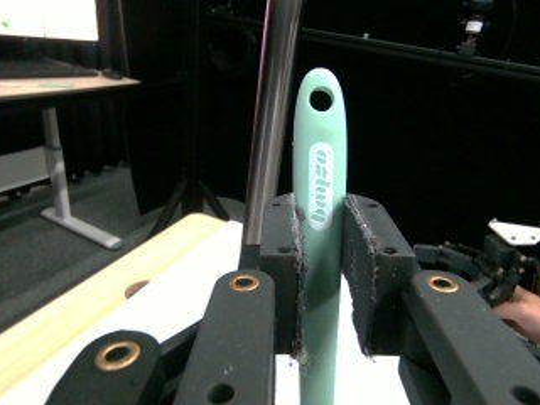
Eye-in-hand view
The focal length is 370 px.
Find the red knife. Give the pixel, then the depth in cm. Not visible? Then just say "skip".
skip
How far do you reckon the mint spatula at 319,179 is from the surface at 24,145? Not visible? Then just say "skip".
233 cm
